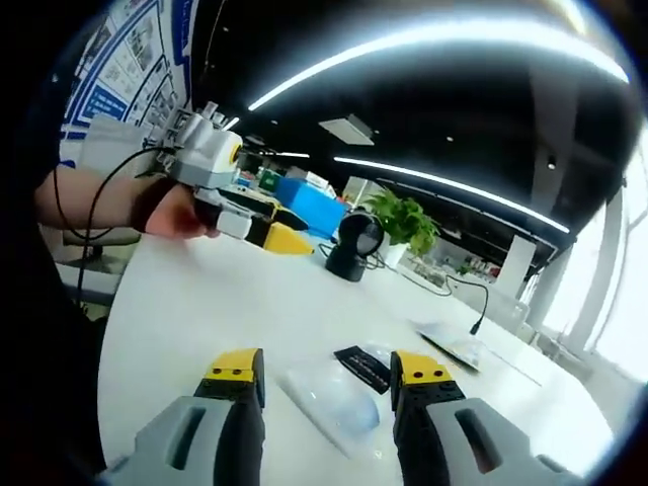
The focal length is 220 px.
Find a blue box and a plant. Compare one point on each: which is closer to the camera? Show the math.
Blue box: at (322, 212), depth ≈ 73.7 cm
Plant: at (408, 225), depth ≈ 84.0 cm
Comparison: 73.7 < 84.0
Closer to the camera: blue box
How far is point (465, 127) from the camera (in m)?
2.193
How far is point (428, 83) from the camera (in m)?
1.814
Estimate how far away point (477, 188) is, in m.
3.336
